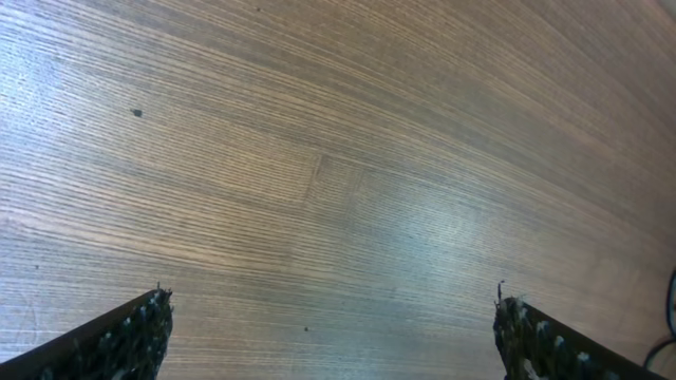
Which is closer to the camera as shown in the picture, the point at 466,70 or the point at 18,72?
the point at 18,72

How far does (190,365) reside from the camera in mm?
242

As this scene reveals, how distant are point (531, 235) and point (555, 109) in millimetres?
131

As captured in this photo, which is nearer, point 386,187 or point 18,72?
point 18,72

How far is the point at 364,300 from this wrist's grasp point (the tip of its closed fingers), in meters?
0.205

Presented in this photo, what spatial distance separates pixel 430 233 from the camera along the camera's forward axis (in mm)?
305

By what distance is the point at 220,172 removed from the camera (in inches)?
9.06

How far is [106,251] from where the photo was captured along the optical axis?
0.211 m

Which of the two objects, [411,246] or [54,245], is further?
[411,246]

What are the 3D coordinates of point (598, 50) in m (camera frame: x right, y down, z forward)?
(0.269, -0.146, 0.351)

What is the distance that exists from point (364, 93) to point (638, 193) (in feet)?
1.291

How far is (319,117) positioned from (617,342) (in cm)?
50.9

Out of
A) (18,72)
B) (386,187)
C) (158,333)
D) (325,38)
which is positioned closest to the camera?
(158,333)

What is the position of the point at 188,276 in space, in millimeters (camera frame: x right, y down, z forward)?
(-102, 58, 232)

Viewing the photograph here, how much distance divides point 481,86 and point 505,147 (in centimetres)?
6.4

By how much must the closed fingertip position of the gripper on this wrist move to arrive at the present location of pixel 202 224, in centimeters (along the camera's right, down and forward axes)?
(-9.1, -1.1, 13.6)

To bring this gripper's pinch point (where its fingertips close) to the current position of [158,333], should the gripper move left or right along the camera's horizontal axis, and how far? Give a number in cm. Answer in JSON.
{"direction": "left", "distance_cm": 4.6}

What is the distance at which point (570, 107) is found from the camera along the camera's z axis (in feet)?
1.145

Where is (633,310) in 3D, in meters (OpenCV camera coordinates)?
(0.398, 0.162, 0.458)

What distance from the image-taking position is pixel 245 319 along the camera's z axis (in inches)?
9.95

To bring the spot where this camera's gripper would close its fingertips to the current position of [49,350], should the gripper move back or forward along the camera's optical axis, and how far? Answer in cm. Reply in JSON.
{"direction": "back", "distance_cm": 3.5}

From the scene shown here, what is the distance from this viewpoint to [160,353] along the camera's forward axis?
90 mm

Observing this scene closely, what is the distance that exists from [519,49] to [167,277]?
34.7 cm

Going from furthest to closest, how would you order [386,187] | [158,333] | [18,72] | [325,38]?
[386,187], [325,38], [18,72], [158,333]

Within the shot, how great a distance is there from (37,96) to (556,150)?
1.392 ft

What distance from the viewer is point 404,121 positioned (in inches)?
10.94

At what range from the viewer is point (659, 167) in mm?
428
